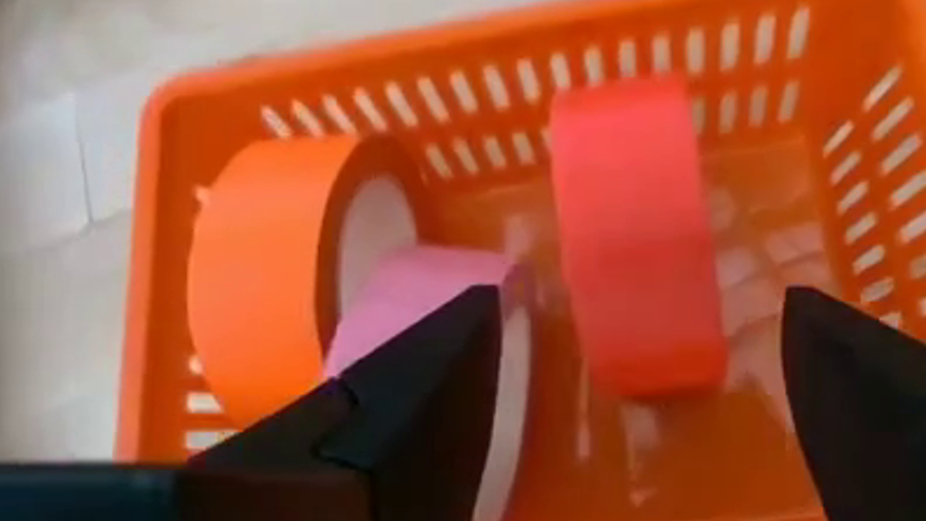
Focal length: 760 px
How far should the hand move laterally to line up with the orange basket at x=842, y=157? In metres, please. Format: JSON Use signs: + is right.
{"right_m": 0.052}
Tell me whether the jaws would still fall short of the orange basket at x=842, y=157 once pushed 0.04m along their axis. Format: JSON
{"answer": true}
